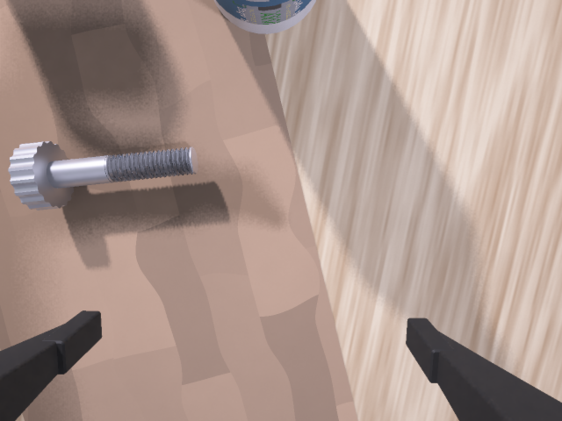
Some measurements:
the bolt vertical misalignment, end effector frame = up: 0.046 m
finger alignment to the spot at 144,54 = left: 0.075 m / up: 0.117 m
approach-axis distance from the gripper tips to the bolt = 0.090 m
the spot at 10,293 fingertip range = 0.205 m
